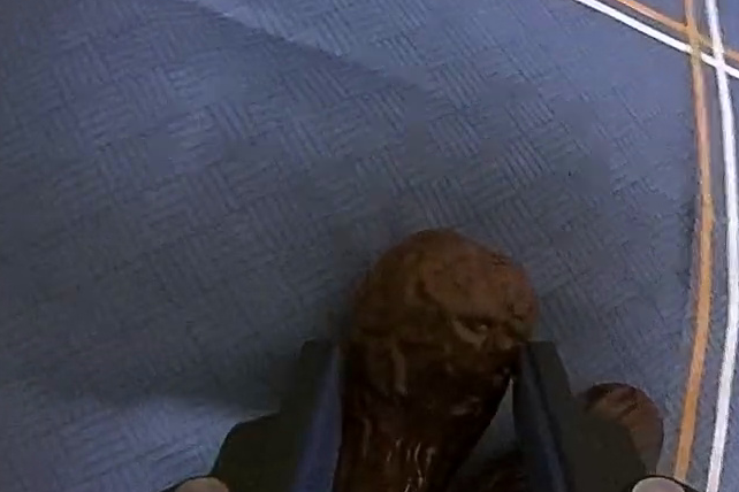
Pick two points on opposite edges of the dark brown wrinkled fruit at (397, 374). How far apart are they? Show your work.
Real span: about 2.8 cm
Endpoints: (344, 350), (491, 416)
Span in the image = sqrt((491 - 344)^2 + (416 - 350)^2) = 161 px
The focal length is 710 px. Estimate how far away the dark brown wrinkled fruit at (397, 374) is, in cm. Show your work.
Depth = focal length * real span / span in the image = 710 * 2.8 / 161 = 12.3 cm
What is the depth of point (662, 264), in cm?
16.1
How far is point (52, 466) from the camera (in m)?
0.105
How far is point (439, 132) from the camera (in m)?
0.156
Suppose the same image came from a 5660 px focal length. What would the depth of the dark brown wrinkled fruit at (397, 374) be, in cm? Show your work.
Depth = focal length * real span / span in the image = 5660 * 2.8 / 161 = 98.4 cm
